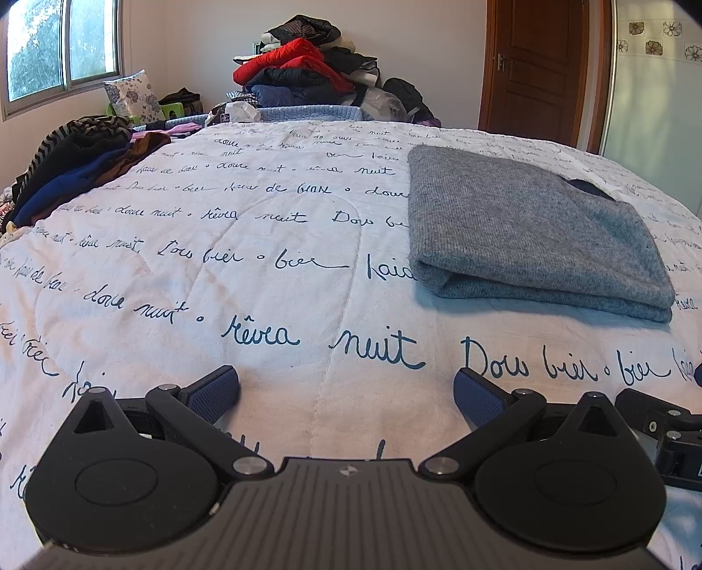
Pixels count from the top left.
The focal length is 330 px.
Prompt: Report the depth value at pixel 167,350. Reply in plain English.
Response: 150 millimeters or so.

Prompt: Give the depth of pixel 595,141 relative to the camera. Reply in plain English.
Response: Somewhere near 1121 millimeters.

Prompt: what depth is pixel 328,260 at
Reply in plain English.
Response: 213 millimeters from the camera.

Prompt: Is pixel 333,547 located more distant from the camera compared to pixel 87,372? (yes/no)
Response: No

Prompt: Where along the depth axis is pixel 494,92, counting from the camera? Reply in plain English.
Response: Close to 1911 millimeters.

Prompt: Is pixel 407,452 less than 230 millimeters away from where the picture was taken? (yes/no)
Response: Yes

